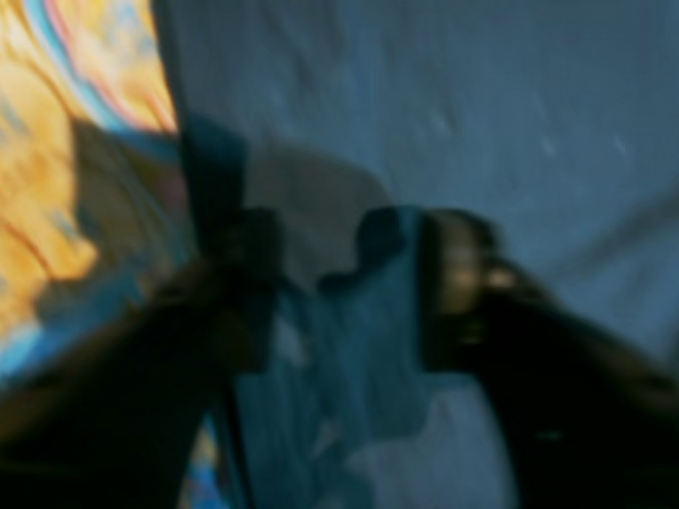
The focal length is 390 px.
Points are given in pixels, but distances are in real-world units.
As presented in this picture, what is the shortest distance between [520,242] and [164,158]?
104mm

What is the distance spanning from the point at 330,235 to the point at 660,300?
4.57 inches

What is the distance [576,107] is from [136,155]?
0.124 m

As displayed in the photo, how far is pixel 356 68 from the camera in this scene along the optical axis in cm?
9.9

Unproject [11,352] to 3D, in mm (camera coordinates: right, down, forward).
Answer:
(-89, 27, 108)

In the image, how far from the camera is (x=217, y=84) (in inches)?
3.76

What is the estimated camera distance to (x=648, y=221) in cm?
12.1

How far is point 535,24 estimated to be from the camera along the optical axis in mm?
103

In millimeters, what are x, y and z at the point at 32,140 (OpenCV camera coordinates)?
(-76, -28, 99)

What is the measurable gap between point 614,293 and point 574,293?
0.050 ft

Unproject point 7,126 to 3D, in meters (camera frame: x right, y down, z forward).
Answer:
(-0.081, -0.031, 0.098)

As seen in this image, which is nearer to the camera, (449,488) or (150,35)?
(150,35)

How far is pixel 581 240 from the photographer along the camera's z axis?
0.119 metres

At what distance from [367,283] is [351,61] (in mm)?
59

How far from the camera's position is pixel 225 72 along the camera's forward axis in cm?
9.5

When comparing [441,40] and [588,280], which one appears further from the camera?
[588,280]

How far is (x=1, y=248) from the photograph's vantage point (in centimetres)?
10.3

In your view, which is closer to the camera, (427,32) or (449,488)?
(427,32)

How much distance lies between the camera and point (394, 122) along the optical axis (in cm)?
10.4

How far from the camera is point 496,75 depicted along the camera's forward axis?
0.105 meters

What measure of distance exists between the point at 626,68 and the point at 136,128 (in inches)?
5.46
